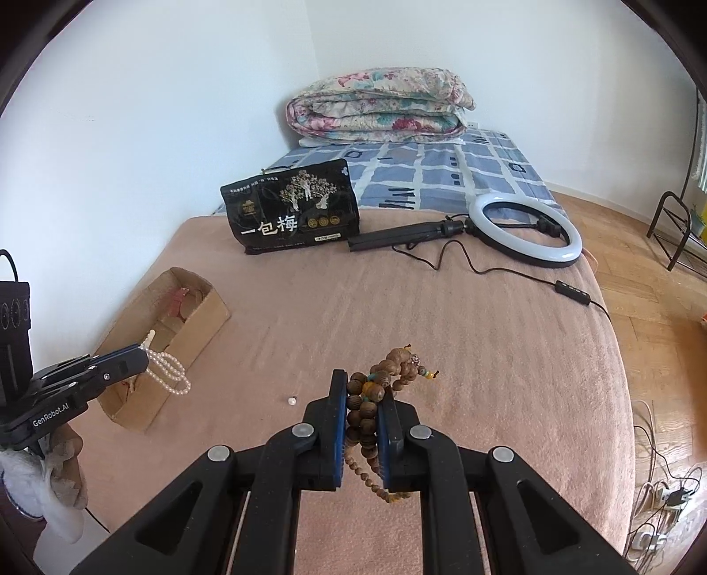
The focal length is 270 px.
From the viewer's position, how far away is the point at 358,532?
19.5 centimetres

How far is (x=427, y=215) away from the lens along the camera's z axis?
1.691 feet

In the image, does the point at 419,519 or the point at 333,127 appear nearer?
the point at 419,519

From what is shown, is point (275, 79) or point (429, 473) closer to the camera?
point (429, 473)

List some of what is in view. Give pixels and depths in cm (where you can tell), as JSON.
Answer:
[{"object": "single loose pearl", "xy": [291, 400], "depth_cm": 29.7}, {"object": "blanket", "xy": [442, 309], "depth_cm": 36.0}, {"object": "pearls", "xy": [167, 371]}, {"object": "brown wooden bead necklace", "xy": [376, 389]}, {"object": "cardboard box", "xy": [194, 327], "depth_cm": 33.6}]

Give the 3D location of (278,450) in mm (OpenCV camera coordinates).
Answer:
(-22, 41, 69)

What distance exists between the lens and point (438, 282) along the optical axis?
0.394 m

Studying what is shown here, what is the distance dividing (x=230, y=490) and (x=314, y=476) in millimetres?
24

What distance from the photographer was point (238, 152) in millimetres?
788

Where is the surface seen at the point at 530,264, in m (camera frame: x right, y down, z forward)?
(0.300, -0.073, 0.395)

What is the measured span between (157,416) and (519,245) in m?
0.630

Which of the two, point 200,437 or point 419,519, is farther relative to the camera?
point 200,437

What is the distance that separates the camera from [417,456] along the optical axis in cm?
7.2

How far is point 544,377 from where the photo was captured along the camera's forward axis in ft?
0.874

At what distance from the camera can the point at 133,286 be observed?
51.5cm

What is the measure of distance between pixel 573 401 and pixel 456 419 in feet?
0.522

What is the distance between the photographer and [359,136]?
3.127 ft

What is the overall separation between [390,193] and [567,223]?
432 millimetres
